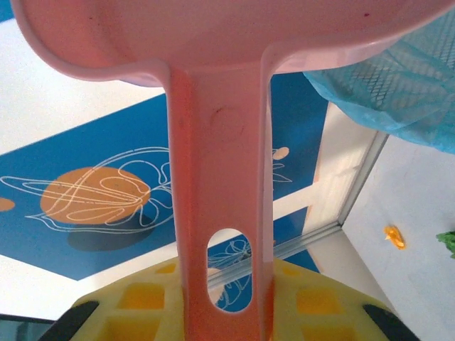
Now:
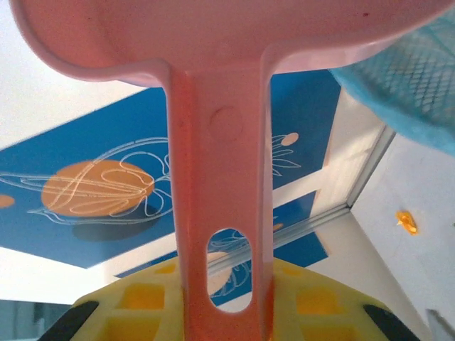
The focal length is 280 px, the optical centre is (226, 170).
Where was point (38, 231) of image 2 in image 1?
[34, 237]
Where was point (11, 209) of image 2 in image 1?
[10, 213]
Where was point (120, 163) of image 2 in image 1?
[118, 170]
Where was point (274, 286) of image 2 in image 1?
on the gripper
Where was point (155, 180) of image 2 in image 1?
[151, 189]
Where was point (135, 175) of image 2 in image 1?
[132, 183]
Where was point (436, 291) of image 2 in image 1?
[426, 307]
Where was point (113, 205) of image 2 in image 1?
[109, 213]
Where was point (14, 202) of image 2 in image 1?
[14, 205]
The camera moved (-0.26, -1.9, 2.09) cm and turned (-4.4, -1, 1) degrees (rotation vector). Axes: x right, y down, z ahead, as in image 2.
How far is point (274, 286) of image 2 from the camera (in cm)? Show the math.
Same point in image 1: it moves with the camera, so can't triangulate
Estimated depth ≈ 7.2 cm
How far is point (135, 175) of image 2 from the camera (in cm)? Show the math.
Same point in image 1: (132, 183)
Lens distortion: small
Corrected for the turn = (132, 183) rotated by (4.4, 1, -1) degrees = (138, 163)
Shift in y = 163 - 175 = -12 px
Pixels from centre = 163 - 170 = -7 px
Depth = (focal length * move down - pixels from centre * move ahead) / shift = (280 * (-1.9) - (-7) * 2.09) / (-12) = (-532 - (-14.63)) / (-12) = -517.37 / (-12) = 43.1 cm
